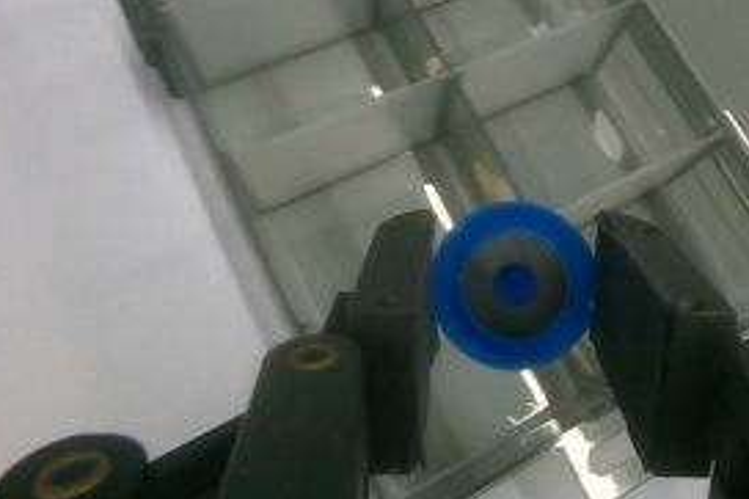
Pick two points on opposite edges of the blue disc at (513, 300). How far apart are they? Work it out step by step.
Actual size ≈ 2.5 cm
Opposite edges: (513, 202), (513, 368)
Size in pixels = 368 - 202 = 166 px
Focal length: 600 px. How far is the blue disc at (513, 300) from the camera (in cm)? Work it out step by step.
Distance from the camera = focal length * actual size / size in pixels = 600 * 2.5 / 166 = 9.0 cm
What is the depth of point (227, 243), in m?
0.183
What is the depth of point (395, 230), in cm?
9.3
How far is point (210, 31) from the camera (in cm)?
17.4
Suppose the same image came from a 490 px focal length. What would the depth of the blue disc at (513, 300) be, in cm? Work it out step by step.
Distance from the camera = focal length * actual size / size in pixels = 490 * 2.5 / 166 = 7.4 cm
